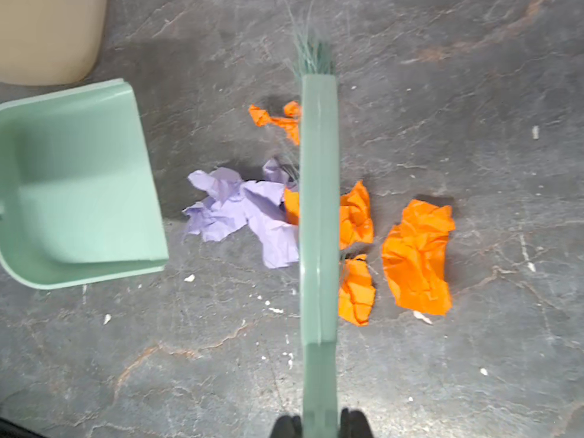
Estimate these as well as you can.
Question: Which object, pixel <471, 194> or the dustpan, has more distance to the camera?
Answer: The dustpan

